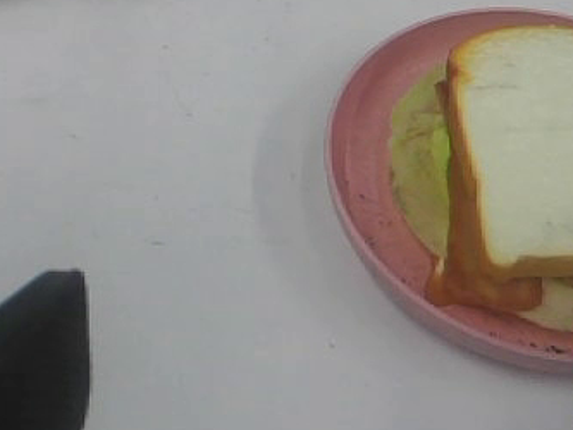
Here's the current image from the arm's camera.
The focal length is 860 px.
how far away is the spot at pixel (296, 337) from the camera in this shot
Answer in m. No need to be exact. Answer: 0.39 metres
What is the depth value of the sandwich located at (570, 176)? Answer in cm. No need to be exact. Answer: 37 centimetres
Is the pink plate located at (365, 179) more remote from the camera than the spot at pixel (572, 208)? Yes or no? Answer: yes
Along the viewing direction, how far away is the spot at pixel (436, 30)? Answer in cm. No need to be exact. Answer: 46 centimetres
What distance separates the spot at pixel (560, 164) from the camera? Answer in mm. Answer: 376 millimetres
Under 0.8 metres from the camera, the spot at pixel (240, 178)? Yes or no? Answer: yes
